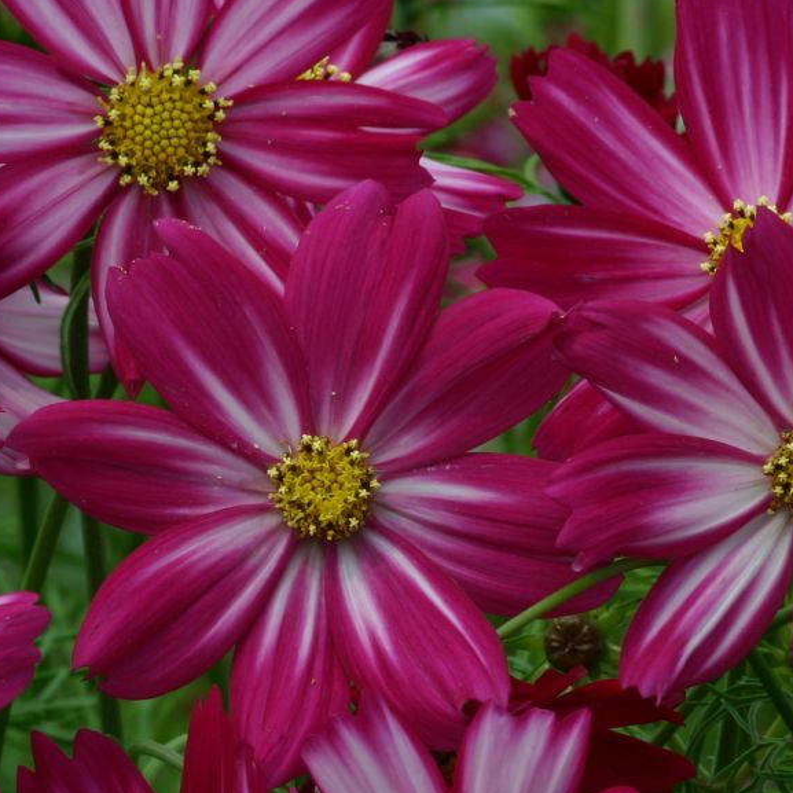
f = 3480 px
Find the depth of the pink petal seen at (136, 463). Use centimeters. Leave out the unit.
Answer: 40.8
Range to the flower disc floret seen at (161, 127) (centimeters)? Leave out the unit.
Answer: 42.6
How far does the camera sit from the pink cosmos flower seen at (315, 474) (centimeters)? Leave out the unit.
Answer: 41.6
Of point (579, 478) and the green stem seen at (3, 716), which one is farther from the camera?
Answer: green stem seen at (3, 716)
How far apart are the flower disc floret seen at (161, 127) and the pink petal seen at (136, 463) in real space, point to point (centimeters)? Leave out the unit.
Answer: 4.5
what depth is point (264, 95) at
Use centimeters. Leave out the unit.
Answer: 43.3
